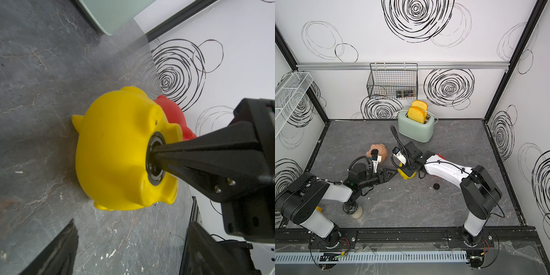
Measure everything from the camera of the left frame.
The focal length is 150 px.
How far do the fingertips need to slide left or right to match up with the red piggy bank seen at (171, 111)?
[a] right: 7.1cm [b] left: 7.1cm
a
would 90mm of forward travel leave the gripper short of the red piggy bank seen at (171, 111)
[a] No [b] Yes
b
